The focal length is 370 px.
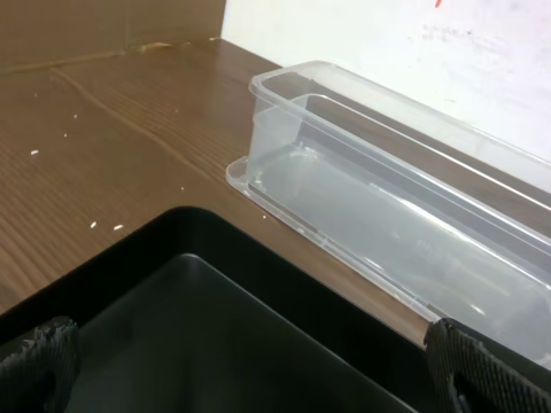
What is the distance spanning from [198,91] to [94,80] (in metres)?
0.13

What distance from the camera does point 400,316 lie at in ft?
0.94

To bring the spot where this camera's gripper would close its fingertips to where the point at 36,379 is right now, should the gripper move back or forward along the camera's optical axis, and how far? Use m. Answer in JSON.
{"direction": "back", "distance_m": 0.023}

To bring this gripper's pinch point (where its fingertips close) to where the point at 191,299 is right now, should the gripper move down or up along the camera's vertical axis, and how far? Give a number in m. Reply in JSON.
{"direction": "down", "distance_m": 0.030}

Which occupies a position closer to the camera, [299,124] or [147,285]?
[147,285]

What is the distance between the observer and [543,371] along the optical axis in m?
0.07

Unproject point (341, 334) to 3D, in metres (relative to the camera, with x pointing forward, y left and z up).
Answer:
(0.237, -0.041, -0.081)

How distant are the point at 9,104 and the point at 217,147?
0.23 metres

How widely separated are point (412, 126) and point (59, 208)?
0.32 m

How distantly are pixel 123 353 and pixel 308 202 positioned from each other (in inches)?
7.36

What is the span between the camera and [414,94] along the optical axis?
548mm

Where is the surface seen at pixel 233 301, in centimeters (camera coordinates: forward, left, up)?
(25.8, 2.9, -6.6)

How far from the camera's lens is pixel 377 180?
0.28 metres

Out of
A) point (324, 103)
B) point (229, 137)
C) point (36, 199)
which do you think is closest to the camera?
point (36, 199)

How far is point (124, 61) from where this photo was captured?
0.52 m

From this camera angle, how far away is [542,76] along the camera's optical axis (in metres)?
0.46

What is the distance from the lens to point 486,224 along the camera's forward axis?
24.7 cm

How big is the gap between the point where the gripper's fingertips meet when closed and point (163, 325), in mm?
157

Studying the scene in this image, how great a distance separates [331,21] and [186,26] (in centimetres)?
23.4

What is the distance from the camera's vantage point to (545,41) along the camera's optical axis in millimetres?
448

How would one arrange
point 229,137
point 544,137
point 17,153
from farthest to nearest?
point 544,137
point 229,137
point 17,153

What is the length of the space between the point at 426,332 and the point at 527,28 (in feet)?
1.29

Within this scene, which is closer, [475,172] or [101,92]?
[475,172]

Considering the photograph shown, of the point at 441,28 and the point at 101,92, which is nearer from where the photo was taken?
the point at 101,92

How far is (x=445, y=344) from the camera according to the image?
0.300 ft

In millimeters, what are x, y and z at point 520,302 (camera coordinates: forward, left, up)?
(274, -175, -68)

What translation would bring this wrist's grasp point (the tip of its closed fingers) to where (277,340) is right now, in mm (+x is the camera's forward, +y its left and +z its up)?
(148, -7, -53)
